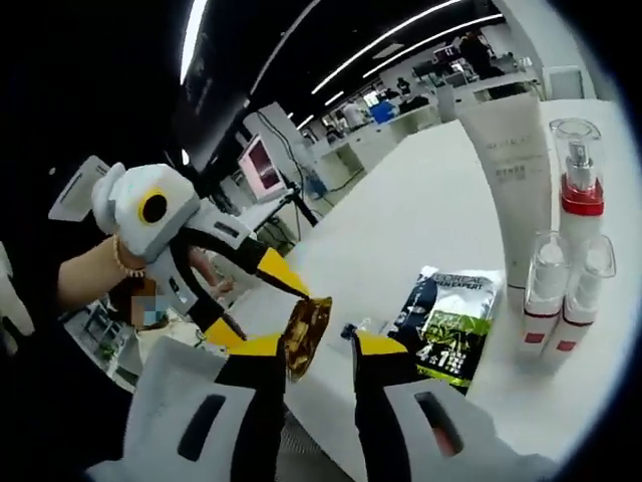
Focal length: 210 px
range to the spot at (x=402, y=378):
6.3 centimeters
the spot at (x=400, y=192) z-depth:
51.0 centimeters
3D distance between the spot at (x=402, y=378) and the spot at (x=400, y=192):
51.5 centimeters
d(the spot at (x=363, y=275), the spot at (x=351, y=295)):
4.2 centimeters
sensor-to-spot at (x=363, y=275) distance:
34.8 centimeters
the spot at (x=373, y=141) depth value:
250.6 centimeters
